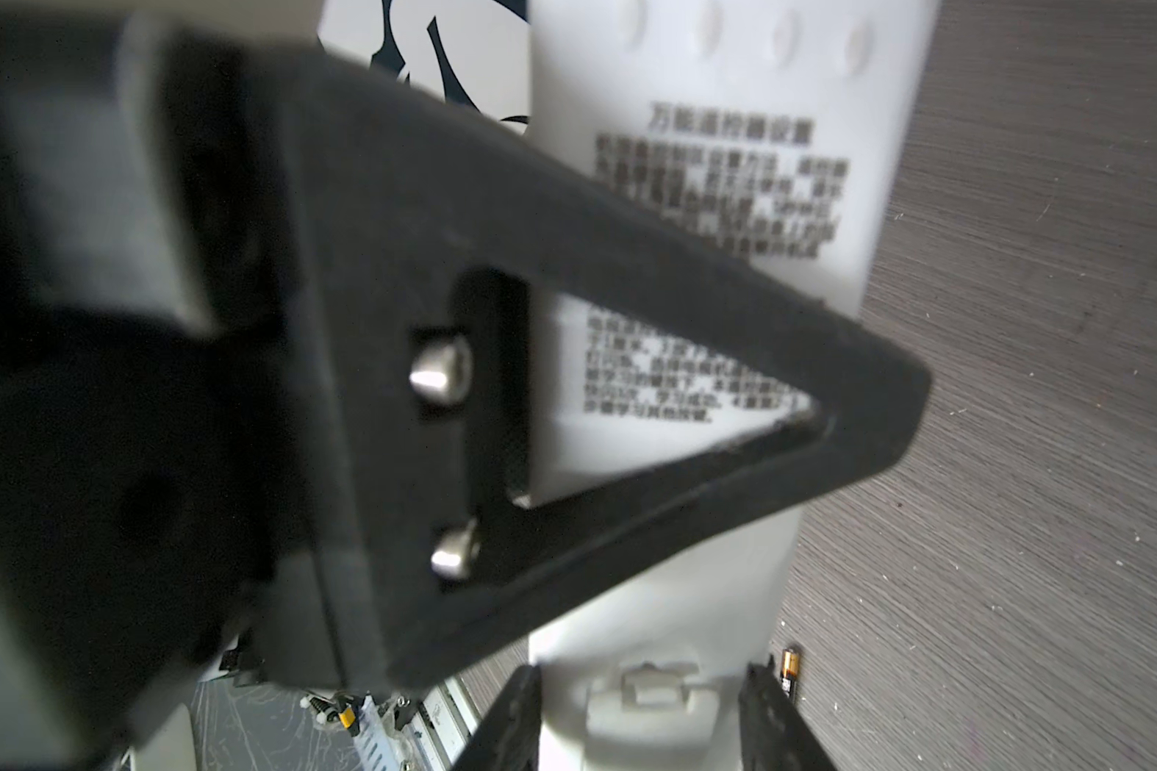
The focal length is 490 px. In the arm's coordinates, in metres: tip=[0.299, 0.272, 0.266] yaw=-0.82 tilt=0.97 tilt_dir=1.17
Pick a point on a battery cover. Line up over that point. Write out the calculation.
Battery cover: at (656, 683)
Going straight down, the gripper lands at: (640, 689)
Offset right in the picture ≈ 0.008 m
Offset up in the picture ≈ 0.002 m
Picture right, in the arm's axes = (cos(yaw), sin(yaw)) = (cos(-0.82), sin(-0.82)) = (0.682, -0.731)
Picture up, in the arm's axes = (-sin(yaw), cos(yaw)) = (0.731, 0.682)
Move = offset right * picture right + offset up * picture up = 0.008 * (0.682, -0.731) + 0.002 * (0.731, 0.682) = (0.007, -0.004) m
New position = tip + move = (0.299, 0.272) + (0.007, -0.004) = (0.306, 0.268) m
Distance to move = sqrt(0.007^2 + (-0.004)^2) = 0.008 m
Already lined up (within 0.02 m)? 0.008 < 0.02, so yes
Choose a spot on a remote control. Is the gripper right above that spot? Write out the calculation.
Remote control: at (733, 153)
Going straight down, the gripper lands at: (640, 689)
Offset right in the picture ≈ 0.043 m
Offset up in the picture ≈ 0.059 m
Picture right, in the arm's axes = (cos(yaw), sin(yaw)) = (cos(-0.82), sin(-0.82)) = (0.682, -0.731)
Picture up, in the arm's axes = (-sin(yaw), cos(yaw)) = (0.731, 0.682)
Move = offset right * picture right + offset up * picture up = 0.043 * (0.682, -0.731) + 0.059 * (0.731, 0.682) = (0.072, 0.009) m
New position = tip + move = (0.299, 0.272) + (0.072, 0.009) = (0.371, 0.281) m
Distance to move = sqrt(0.072^2 + 0.009^2) = 0.073 m
Lined up (within 0.02 m)? 0.073 >= 0.02, so no
